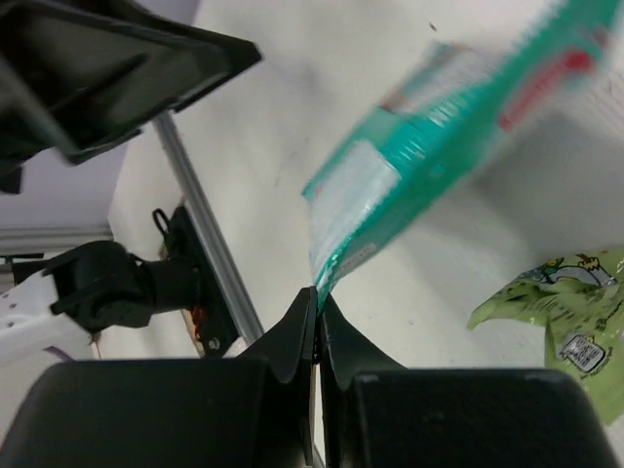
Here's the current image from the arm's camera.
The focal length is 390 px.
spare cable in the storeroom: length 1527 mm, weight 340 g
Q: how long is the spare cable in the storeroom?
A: the spare cable is 1527 mm long.
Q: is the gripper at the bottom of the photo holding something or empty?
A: holding something
Q: The spot at pixel [94, 174] — depth? A rough figure will do.
A: Approx. 643 millimetres
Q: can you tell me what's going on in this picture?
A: a black gripper is pinching a shiny teal packet above a white surface, with another crumpled packet on the right and some dark robot-like equipment on the left.
Q: Which sits in front relative to the camera, the spot at pixel [169, 124] or the spot at pixel [220, 240]?
A: The spot at pixel [220, 240]
Q: Tell me the distance from the viewpoint to the green packet at [565, 312]. A rough figure will do.
A: Approx. 190 millimetres
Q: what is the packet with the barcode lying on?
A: it's lying on a white surface.
